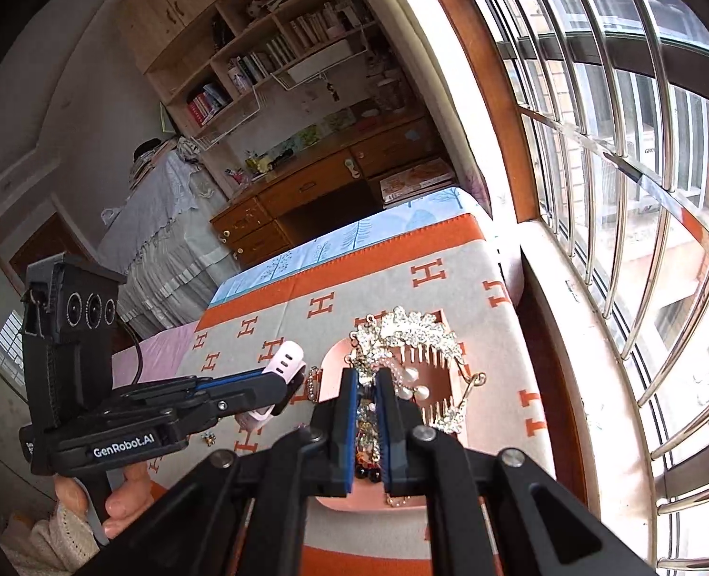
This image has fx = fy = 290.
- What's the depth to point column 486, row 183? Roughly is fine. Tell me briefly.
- About 64cm.
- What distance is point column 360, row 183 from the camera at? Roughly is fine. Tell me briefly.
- 128cm or so.
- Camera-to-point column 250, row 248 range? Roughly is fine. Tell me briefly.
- 149cm.
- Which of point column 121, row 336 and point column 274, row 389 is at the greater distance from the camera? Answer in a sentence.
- That's point column 121, row 336.
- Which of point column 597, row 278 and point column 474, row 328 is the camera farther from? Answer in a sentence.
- Point column 597, row 278 is deeper.
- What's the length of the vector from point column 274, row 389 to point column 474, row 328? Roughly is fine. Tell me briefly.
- Just about 22cm.
